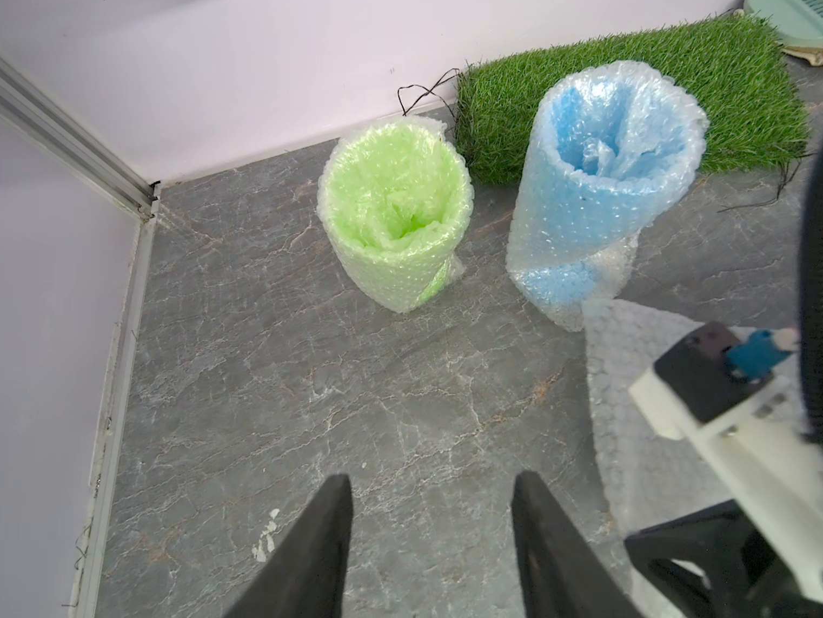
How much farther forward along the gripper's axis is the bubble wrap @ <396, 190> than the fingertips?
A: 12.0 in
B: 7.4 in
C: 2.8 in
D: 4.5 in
B: 7.4 in

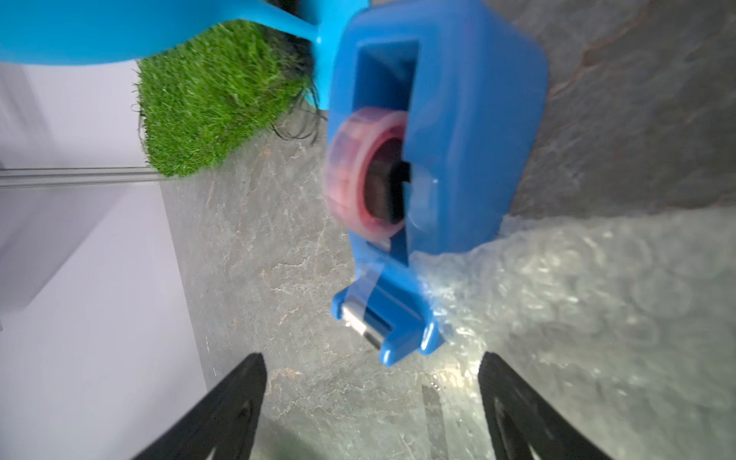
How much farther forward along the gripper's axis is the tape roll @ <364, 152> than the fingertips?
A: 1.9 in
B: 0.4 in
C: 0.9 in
B: 0.4 in

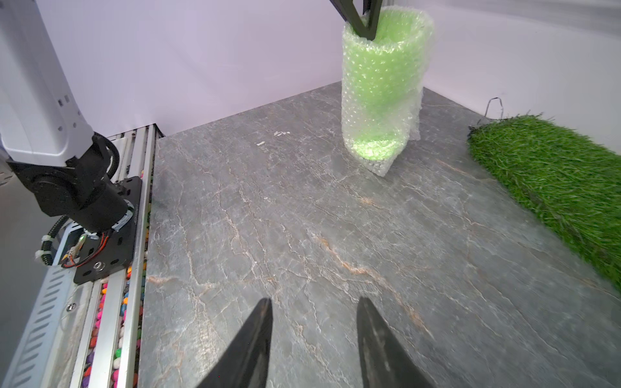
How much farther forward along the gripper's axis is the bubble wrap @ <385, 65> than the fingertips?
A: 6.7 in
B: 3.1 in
A: 6.7 in

